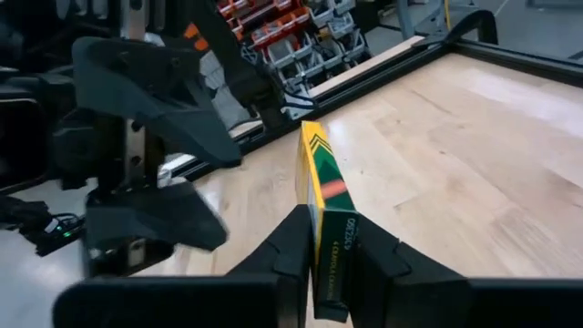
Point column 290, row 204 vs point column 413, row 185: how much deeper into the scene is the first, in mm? roughly 78 millimetres
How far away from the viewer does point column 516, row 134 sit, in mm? roughly 325 millimetres
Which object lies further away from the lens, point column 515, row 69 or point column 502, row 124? point column 515, row 69
